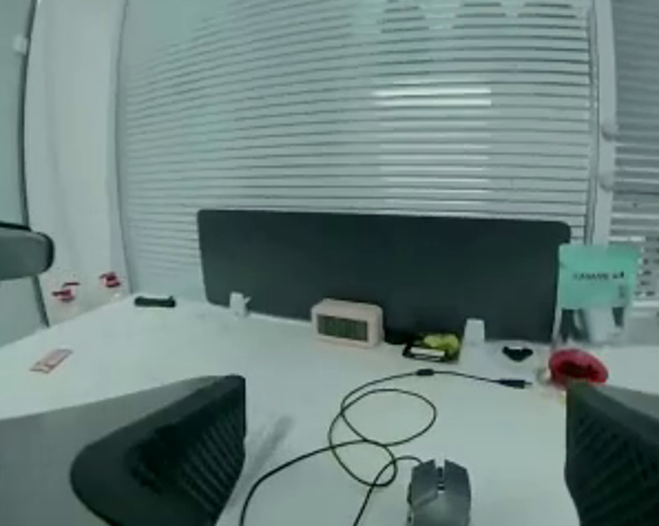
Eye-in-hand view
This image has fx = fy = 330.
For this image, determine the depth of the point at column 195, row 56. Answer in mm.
Its depth is about 841 millimetres.
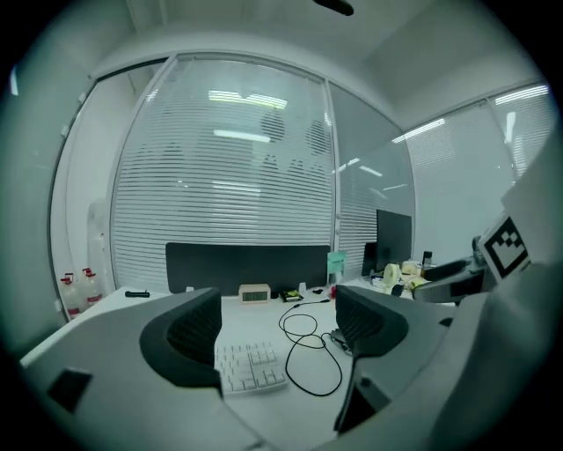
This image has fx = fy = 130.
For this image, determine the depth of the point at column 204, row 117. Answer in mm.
Its depth is about 595 millimetres.
